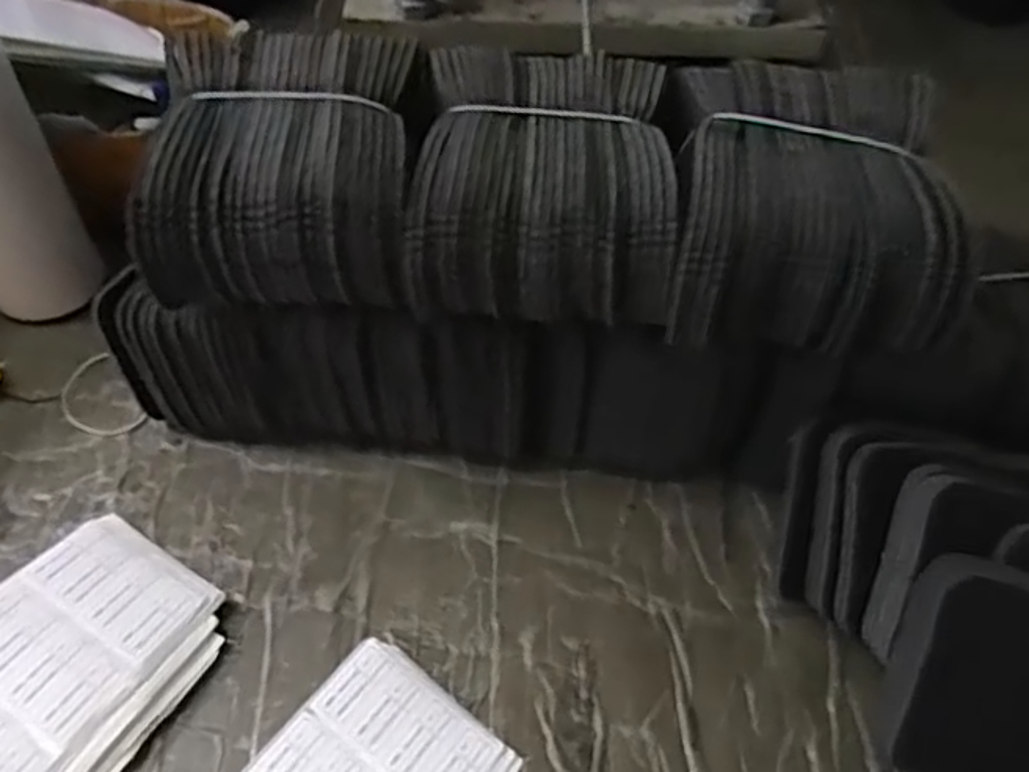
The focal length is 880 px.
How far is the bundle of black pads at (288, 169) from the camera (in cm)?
41.0
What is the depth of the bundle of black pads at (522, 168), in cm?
40.3
